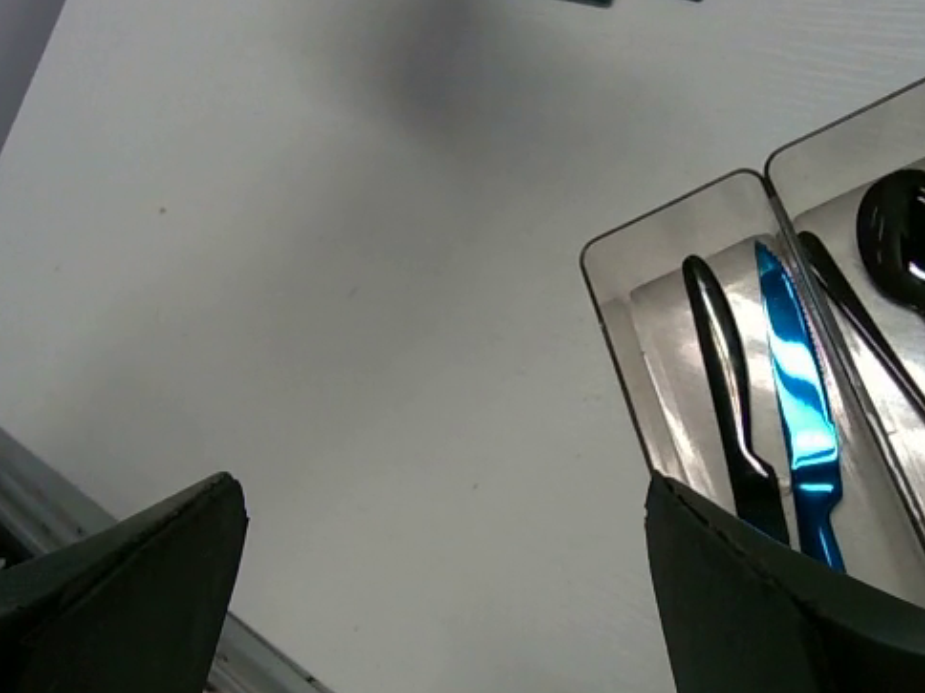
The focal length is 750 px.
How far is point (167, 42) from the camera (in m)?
0.583
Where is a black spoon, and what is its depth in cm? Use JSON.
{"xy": [910, 216], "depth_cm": 29.9}
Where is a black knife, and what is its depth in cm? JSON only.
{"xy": [753, 482], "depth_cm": 31.8}
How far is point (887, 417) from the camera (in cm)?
30.2
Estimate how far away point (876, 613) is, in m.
0.082
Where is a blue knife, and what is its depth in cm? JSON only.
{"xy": [809, 430], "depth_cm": 31.3}
